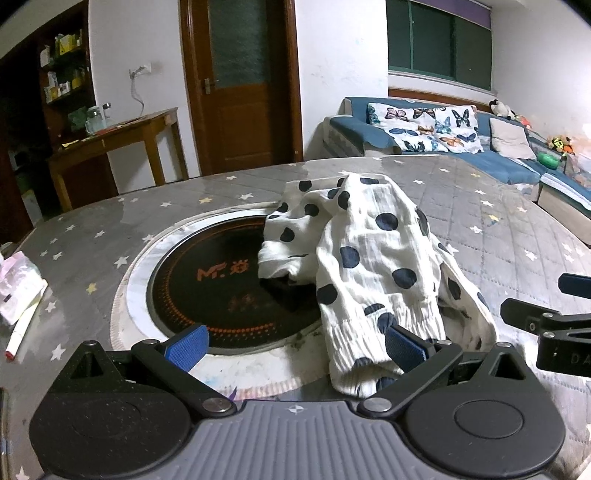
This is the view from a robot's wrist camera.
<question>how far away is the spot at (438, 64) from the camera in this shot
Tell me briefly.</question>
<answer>Maybe 2.35 metres.</answer>
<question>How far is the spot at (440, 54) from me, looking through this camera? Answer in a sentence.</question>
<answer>The camera is 2.26 metres from the spot at (440, 54).</answer>
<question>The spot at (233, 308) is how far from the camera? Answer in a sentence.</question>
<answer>It's roughly 0.26 metres from the lens.</answer>
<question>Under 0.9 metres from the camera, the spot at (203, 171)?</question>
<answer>no</answer>
